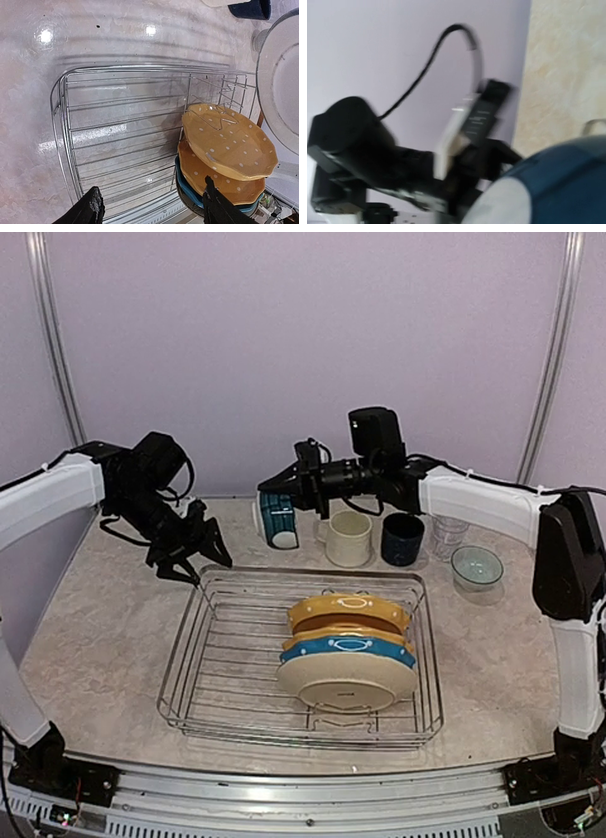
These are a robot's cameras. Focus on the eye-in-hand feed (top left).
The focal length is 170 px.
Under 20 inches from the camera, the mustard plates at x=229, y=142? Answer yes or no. Yes
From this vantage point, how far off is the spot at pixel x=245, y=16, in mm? Approx. 293 millimetres
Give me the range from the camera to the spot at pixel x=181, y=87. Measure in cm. Approx. 30.4 centimetres
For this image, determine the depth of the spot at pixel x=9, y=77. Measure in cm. Approx. 14.8 centimetres
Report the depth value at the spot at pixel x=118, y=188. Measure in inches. Approx. 11.9 inches
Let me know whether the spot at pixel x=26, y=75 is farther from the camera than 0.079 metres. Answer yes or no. Yes
